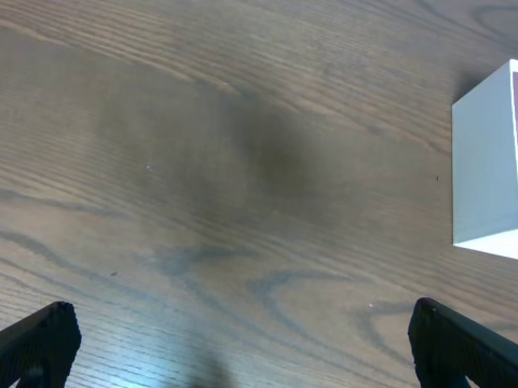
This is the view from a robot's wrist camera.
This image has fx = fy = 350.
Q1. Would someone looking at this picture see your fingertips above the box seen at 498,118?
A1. No.

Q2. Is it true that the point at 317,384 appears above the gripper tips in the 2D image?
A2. No.

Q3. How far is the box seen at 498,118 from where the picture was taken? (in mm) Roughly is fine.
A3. Roughly 364 millimetres from the viewpoint.

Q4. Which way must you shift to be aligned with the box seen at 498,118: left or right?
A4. The answer is right.

